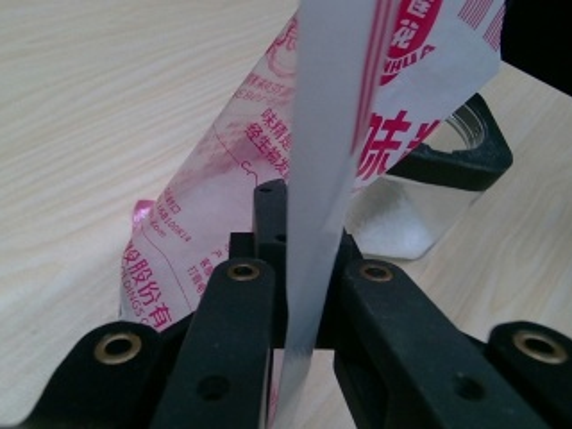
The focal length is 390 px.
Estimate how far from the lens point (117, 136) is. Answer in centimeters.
about 24.6 cm
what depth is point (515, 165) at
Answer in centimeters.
about 32.9 cm
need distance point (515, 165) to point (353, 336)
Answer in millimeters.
about 315 mm
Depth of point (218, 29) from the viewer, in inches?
about 14.3 in
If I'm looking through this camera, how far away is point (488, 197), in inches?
about 11.6 in
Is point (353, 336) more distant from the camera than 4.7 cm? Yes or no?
yes
